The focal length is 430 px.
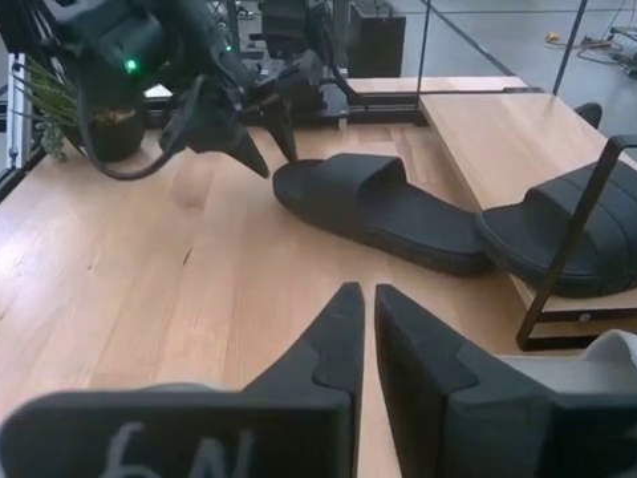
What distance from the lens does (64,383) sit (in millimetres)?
312

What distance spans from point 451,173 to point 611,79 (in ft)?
11.26

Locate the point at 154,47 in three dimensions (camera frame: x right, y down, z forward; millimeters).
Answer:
(-129, -152, 342)

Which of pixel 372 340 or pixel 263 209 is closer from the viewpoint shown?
pixel 372 340

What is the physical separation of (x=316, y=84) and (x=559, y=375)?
0.30 meters

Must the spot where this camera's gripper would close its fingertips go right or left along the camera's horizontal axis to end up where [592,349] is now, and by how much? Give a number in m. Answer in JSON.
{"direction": "right", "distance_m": 0.169}

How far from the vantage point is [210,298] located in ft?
1.22

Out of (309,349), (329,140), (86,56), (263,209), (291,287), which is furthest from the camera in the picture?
(329,140)

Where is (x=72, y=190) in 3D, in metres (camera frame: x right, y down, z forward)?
(-0.285, -0.056, 0.505)

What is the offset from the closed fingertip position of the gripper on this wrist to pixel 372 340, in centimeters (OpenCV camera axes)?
(2.9, 6.1, 22.8)

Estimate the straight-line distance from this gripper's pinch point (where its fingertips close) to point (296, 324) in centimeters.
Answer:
24.8

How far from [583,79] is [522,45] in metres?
0.56

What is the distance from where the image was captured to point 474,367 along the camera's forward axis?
0.06 meters

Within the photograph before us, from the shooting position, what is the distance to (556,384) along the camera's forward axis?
0.28 metres

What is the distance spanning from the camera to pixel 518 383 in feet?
0.20

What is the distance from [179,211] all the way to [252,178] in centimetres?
9.6

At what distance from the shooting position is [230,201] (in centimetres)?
48.2

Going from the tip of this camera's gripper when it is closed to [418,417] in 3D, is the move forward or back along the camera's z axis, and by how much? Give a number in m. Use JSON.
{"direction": "back", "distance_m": 0.033}

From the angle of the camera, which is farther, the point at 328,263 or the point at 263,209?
the point at 263,209

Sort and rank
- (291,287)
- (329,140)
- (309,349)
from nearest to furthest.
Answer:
1. (309,349)
2. (291,287)
3. (329,140)

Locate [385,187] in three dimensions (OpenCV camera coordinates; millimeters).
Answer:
(66, -50, 424)

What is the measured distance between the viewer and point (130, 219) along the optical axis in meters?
0.46

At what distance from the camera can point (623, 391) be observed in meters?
0.27

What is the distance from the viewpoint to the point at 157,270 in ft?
1.31

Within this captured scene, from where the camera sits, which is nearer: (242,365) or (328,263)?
(242,365)

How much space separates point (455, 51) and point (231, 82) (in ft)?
11.12

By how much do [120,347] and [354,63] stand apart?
2.07 meters
